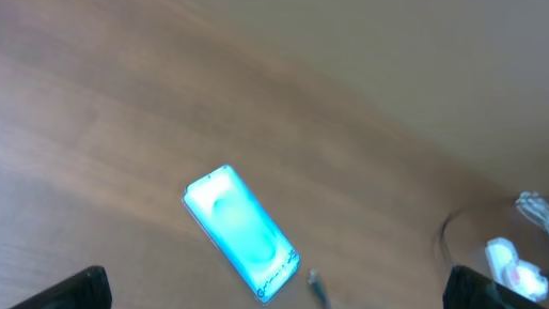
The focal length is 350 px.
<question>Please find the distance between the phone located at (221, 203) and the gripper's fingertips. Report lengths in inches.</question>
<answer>11.5</answer>
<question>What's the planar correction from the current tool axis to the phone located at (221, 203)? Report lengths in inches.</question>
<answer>left: 2.5, down: 5.4</answer>
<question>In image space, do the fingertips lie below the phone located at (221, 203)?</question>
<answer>yes</answer>
